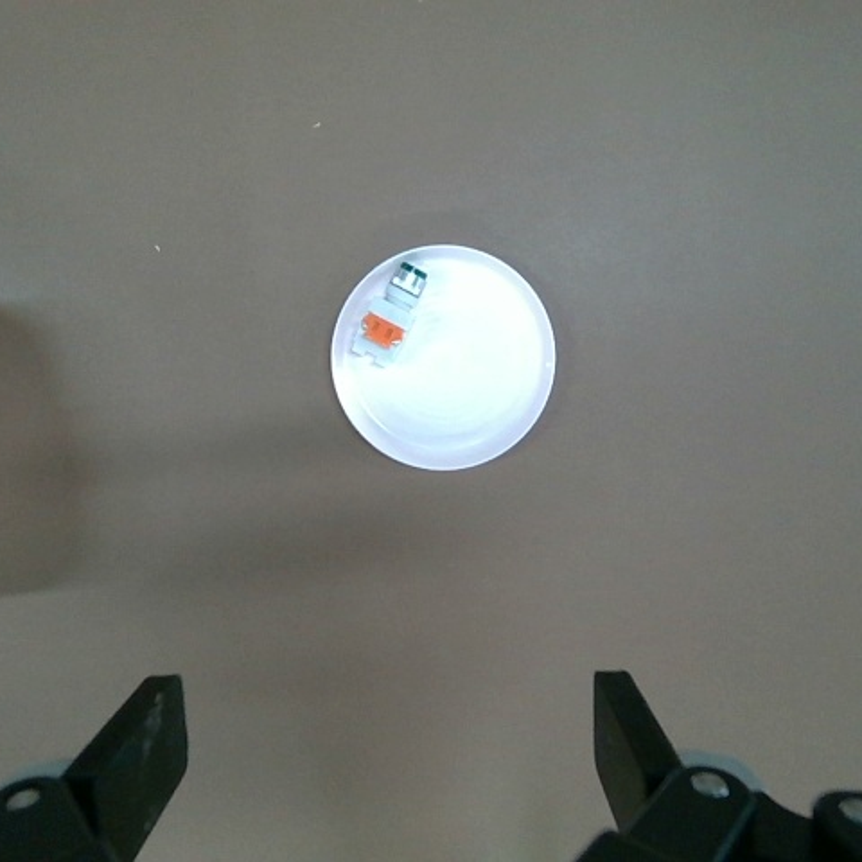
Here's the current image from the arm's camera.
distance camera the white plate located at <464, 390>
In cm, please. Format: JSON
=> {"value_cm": 59.0}
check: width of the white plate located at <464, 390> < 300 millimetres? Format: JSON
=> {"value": true}
